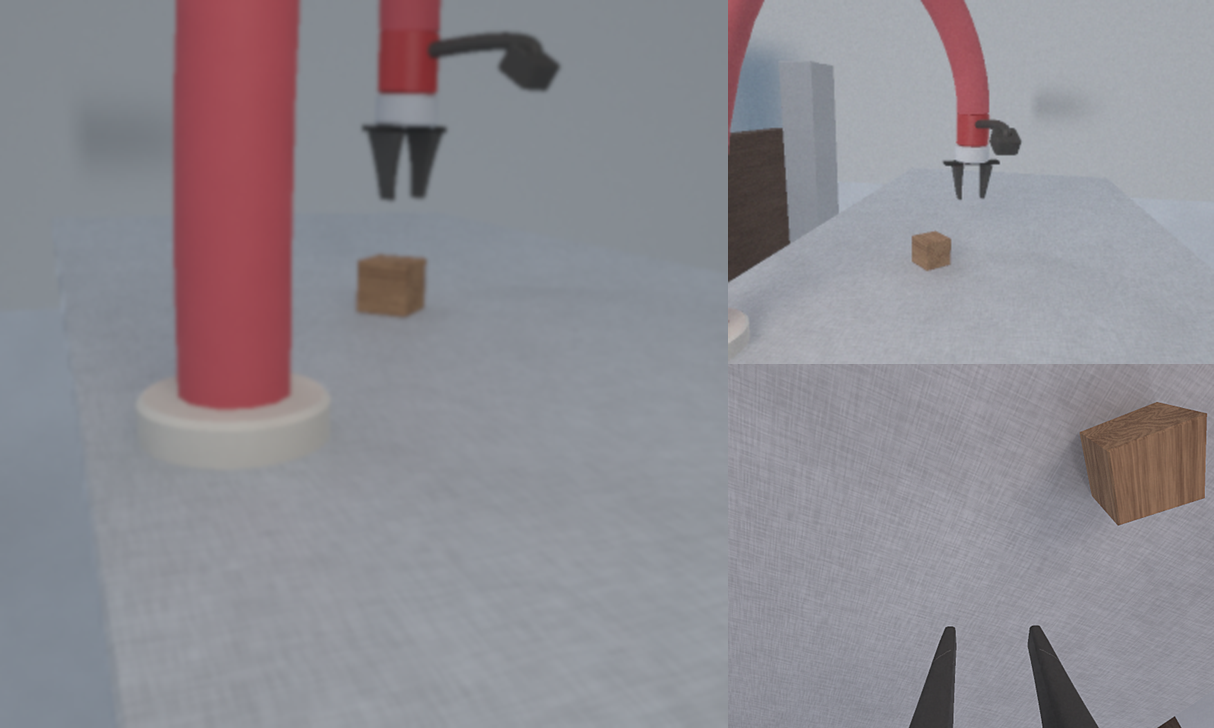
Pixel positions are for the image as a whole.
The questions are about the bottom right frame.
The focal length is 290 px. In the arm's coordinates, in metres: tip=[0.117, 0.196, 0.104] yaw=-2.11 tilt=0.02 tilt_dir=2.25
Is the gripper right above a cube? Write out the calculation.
Cube: at (1146, 461)
Spot straight below the gripper: (985, 546)
Gap right in the image ~ 0.073 m
Gap up in the image ~ 0.073 m
Image right, in the arm's axes = (cos(yaw), sin(yaw)) = (cos(-2.11), sin(-2.11)) = (-0.513, -0.858)
Image up, in the arm's axes = (-sin(yaw), cos(yaw)) = (0.858, -0.513)
Move = gap right * image right + gap up * image up = 0.073 * (-0.513, -0.858) + 0.073 * (0.858, -0.513) = (0.025, -0.100) m
New position = tip + move = (0.117, 0.196) + (0.025, -0.100) = (0.142, 0.096) m
Distance to move = sqrt(0.025**2 + (-0.100)**2) = 0.103 m
Lined up (within 0.02 m)? 0.103 >= 0.02, so no
